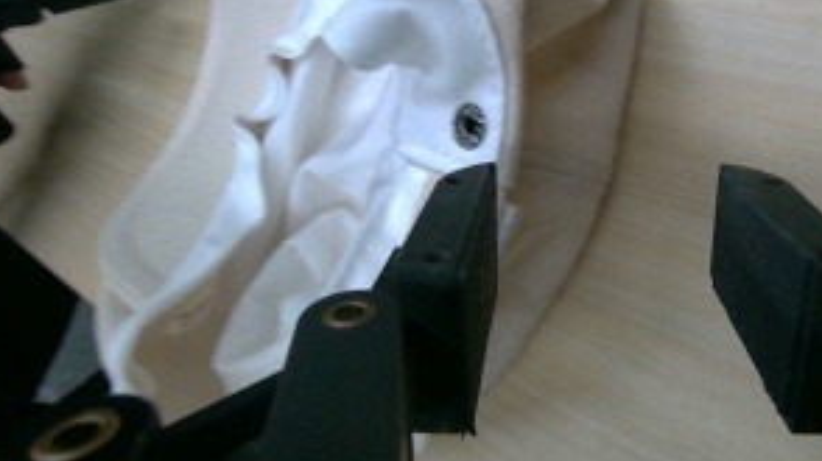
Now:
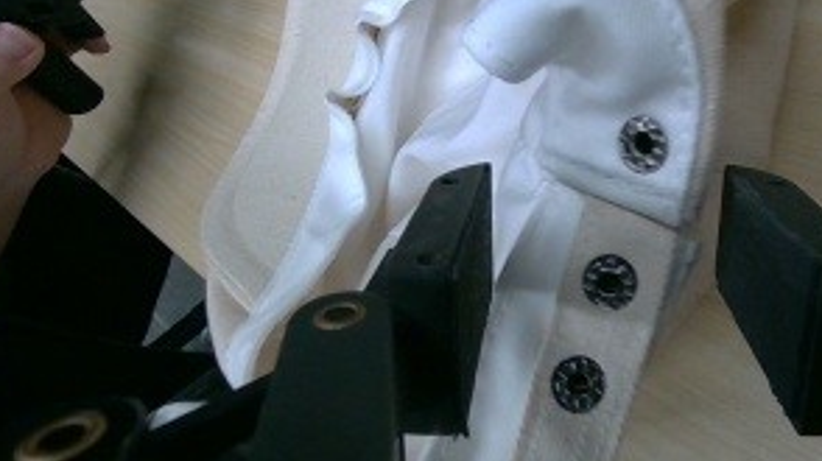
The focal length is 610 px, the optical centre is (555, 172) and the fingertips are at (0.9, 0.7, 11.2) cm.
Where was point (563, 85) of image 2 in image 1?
[411, 82]
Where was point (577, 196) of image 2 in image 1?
[421, 173]
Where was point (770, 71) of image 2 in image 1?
[610, 93]
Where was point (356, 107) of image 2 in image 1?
[263, 131]
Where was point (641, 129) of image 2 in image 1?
[469, 115]
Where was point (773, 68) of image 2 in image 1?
[613, 91]
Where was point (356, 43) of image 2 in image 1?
[267, 74]
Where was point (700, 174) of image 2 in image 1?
[509, 146]
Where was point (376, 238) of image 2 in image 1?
[271, 245]
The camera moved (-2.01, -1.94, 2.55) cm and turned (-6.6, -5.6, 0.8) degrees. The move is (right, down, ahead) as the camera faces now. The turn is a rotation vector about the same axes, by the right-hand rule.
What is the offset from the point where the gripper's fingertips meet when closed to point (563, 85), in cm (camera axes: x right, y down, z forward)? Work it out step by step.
Same point in image 1: (411, 82)
Lens distortion: small
Without the rotation = (411, 82) rotated by (6.6, 5.6, -0.8) degrees = (468, 13)
Parallax in x = 468 - 563 = -95 px
Pixels from centre = 468 - 555 = -87 px
Depth = (focal length · move right - pixels from centre · move ahead) / parallax = (610 · (-2.01) - (-87) · 2.55) / (-95) = (-1226.1 - (-221.85)) / (-95) = -1004.25 / (-95) = 10.6 cm
Right of the camera = (x - centre x) · depth / focal length = (563 - 555) · 10.6 / 610 = 0.1 cm
Down from the camera = (y - centre y) · depth / focal length = (85 - 172) · 10.6 / 610 = -1.5 cm
From the fingertips = (right, down, depth) - fingertips = (0.1, -1.5, 10.6) - (0.9, 0.7, 11.2) = (-0.8, -2.2, -0.6) cm
Between the fingers? no
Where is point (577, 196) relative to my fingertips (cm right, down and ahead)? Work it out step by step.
Same point in image 1: (421, 173)
Lens distortion: small
Without the rotation = (421, 173) rotated by (6.6, 5.6, -0.8) degrees = (481, 104)
Parallax in x = 481 - 577 = -96 px
Pixels from centre = 481 - 555 = -74 px
Depth = (focal length · move right - pixels from centre · move ahead) / parallax = (610 · (-2.01) - (-74) · 2.55) / (-96) = (-1226.1 - (-188.7)) / (-96) = -1037.4 / (-96) = 10.8 cm
Right of the camera = (x - centre x) · depth / focal length = (577 - 555) · 10.8 / 610 = 0.4 cm
Down from the camera = (y - centre y) · depth / focal length = (196 - 172) · 10.8 / 610 = 0.4 cm
From the fingertips = (right, down, depth) - fingertips = (0.4, 0.4, 10.8) - (0.9, 0.7, 11.2) = (-0.5, -0.3, -0.4) cm
Between the fingers? yes
